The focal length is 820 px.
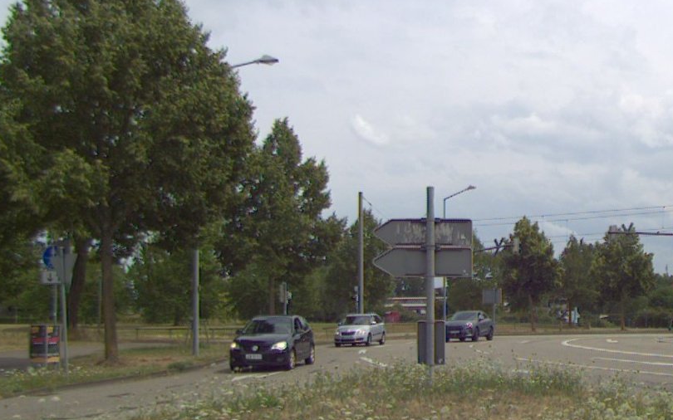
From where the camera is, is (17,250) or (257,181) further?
(257,181)

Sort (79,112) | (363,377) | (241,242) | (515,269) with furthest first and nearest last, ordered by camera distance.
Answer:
(515,269), (241,242), (79,112), (363,377)

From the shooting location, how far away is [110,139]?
2345cm

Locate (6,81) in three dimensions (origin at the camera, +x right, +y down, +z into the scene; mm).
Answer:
(-8474, -3135, 24129)

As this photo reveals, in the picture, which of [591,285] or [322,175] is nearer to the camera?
[322,175]

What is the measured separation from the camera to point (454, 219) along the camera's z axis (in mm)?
14414

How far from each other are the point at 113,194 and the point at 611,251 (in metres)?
52.7

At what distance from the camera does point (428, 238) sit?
1430cm

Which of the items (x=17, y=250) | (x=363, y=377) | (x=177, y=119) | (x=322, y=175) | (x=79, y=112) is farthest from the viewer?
(x=322, y=175)

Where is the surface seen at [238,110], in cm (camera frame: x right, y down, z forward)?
(-262, -265, 2459)

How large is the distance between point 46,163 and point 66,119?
227 cm

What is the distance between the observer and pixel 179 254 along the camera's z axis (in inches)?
1318

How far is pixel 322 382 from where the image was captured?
44.1 feet

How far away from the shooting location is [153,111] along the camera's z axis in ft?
75.7

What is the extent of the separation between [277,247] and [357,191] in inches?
254

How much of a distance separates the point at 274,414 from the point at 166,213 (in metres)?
17.6

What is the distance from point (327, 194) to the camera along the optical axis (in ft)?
151

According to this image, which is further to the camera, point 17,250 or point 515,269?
point 515,269

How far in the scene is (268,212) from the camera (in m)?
46.9

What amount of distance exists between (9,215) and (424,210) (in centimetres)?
1261

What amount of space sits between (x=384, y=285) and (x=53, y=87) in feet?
151

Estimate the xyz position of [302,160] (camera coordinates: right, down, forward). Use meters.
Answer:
(-1.55, -2.41, 44.40)

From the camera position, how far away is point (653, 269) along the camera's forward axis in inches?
2791
